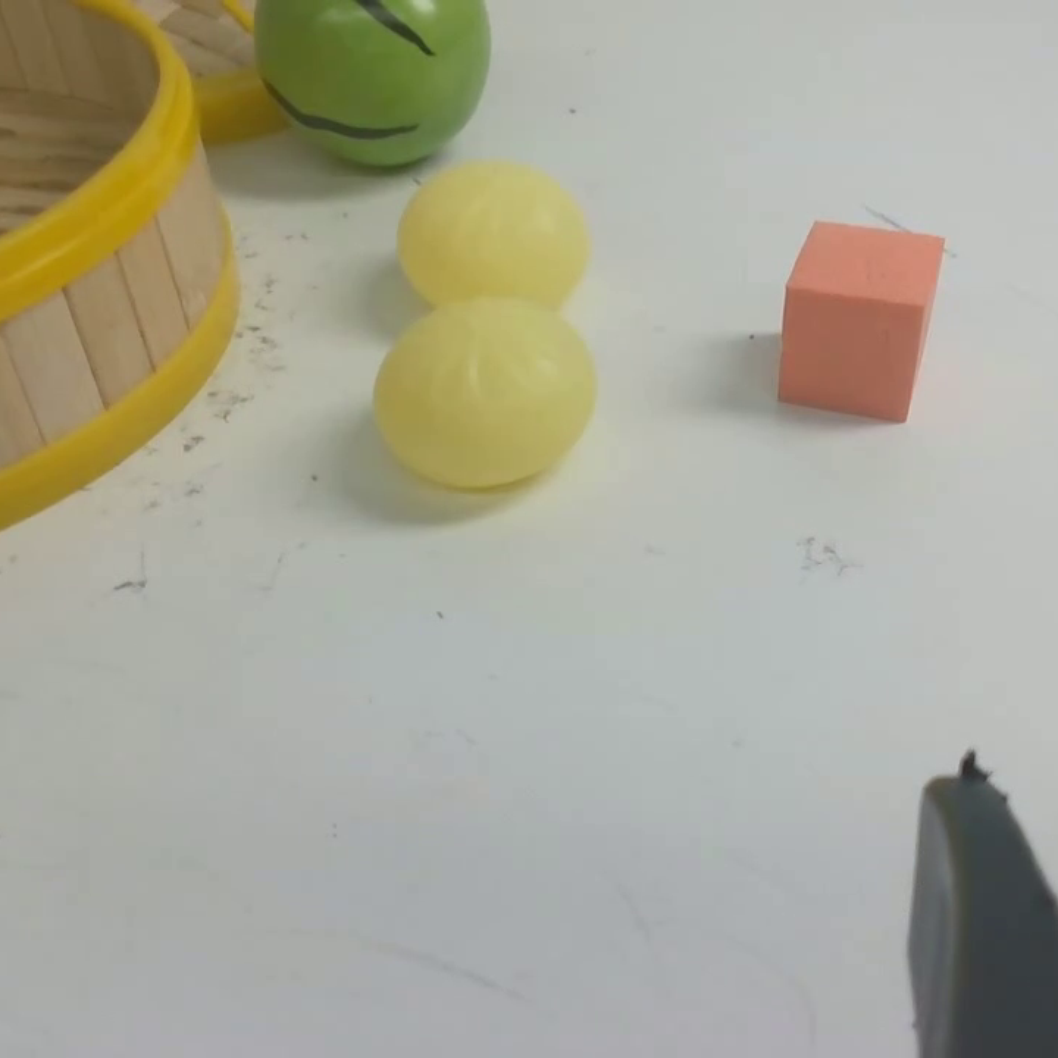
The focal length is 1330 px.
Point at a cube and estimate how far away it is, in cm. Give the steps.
Position in the image: (863, 284)
Edges: (839, 410), (872, 228)
Size in pixels = √((872 − 839)² + (410 − 228)²) = 185 px
Physical size ≈ 4.8 cm
Distance = focal length × physical size / size in pixels = 1330 × 4.8 / 185 = 34.5 cm
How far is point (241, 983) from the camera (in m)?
0.244
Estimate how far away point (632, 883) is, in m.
0.256
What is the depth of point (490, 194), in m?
0.371
